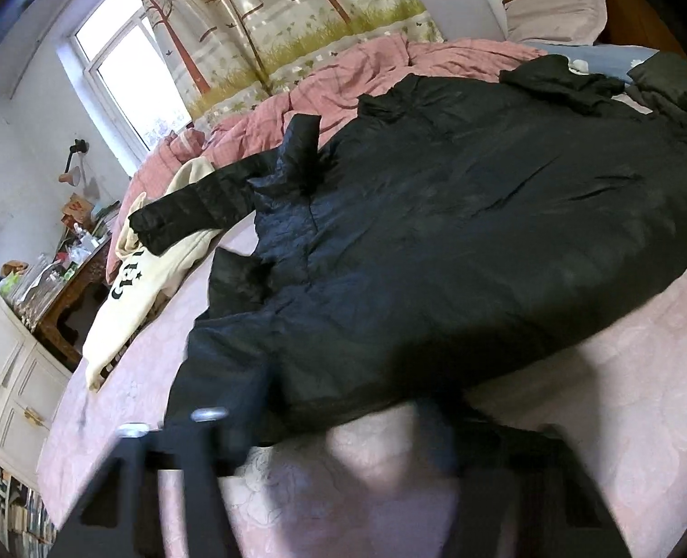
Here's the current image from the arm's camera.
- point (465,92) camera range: 31.4 centimeters
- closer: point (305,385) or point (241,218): point (305,385)
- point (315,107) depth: 61.2 centimeters
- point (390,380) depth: 10.2 centimeters
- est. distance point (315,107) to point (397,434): 72.3 centimeters
